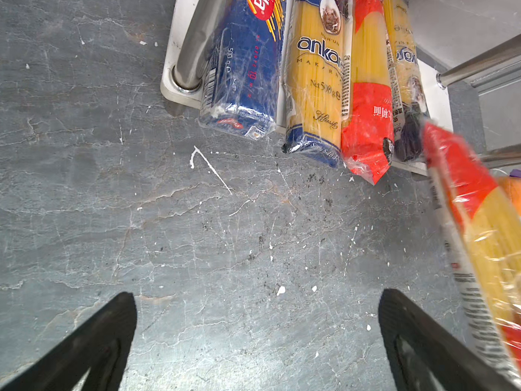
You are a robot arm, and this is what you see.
1. Is the dark blue Barilla pack located at (246, 49) still farther away than 30 cm along the line the tool tip is pointing? Return a boolean.
false
2. How far should the hand move laterally to line up with the blue-and-yellow Ankara pack located at (316, 68)? A rough figure will do.
right by 7 cm
3. Move the end effector until it points at the dark blue Barilla pack located at (246, 49) — how far in each direction, sideways and vertical? A rough figure will do.
left by 1 cm; up by 7 cm
4. How far in the gripper's pointing direction does the blue-and-yellow Ankara pack located at (316, 68) lie beyond the fingertips? A rough figure will do.
23 cm
